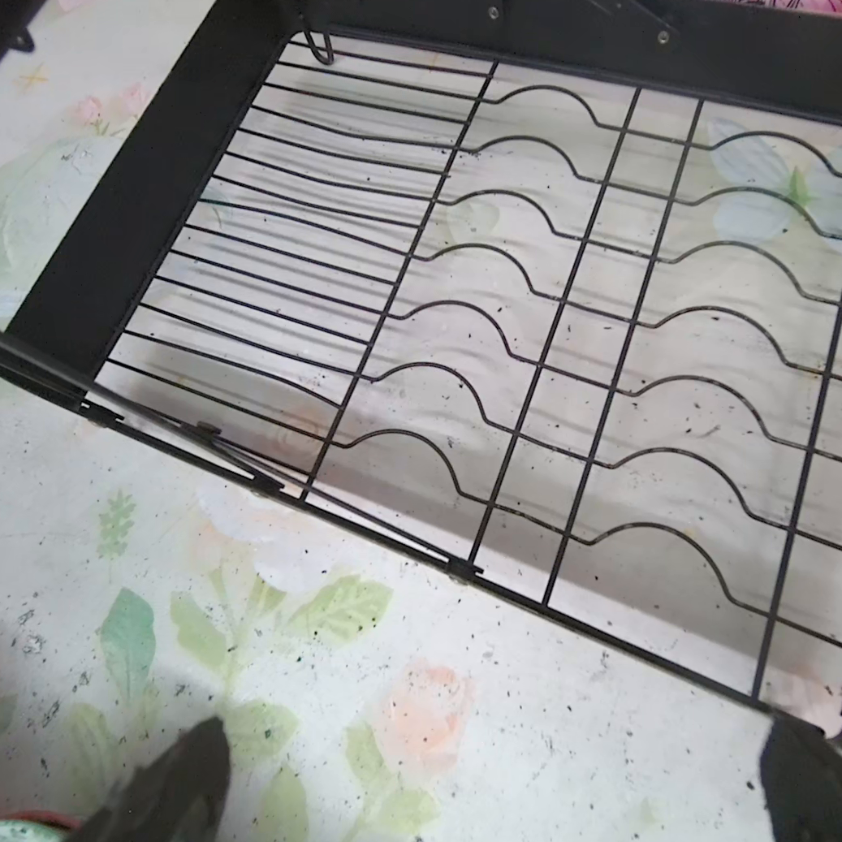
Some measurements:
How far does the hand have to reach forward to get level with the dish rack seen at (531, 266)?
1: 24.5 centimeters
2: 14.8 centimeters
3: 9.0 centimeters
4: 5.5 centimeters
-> 1: 24.5 centimeters
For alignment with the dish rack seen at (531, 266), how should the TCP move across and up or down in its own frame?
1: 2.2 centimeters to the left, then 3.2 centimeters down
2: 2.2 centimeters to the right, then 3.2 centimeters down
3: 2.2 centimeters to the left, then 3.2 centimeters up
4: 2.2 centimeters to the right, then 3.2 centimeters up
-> 4: 2.2 centimeters to the right, then 3.2 centimeters up
